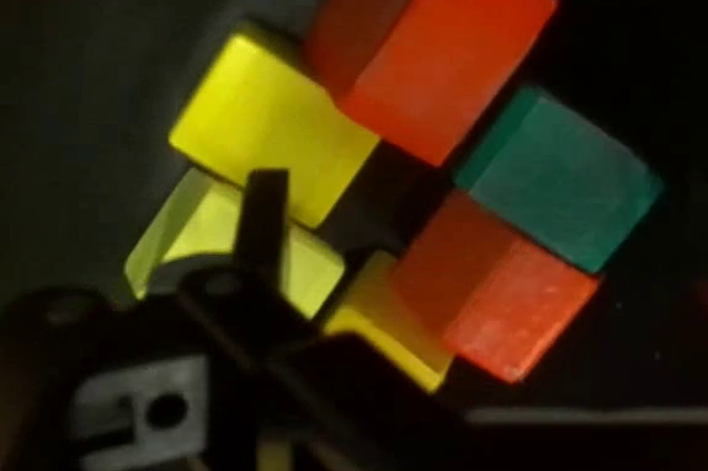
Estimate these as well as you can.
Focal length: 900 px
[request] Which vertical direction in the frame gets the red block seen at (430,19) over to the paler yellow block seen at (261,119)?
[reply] down
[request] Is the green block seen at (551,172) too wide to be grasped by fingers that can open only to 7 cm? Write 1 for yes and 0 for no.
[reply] 0
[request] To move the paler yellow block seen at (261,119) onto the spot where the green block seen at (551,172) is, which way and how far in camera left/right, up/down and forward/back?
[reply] right by 5.8 cm / down by 1.1 cm / back by 0.3 cm
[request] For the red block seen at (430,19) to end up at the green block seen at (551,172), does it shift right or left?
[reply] right
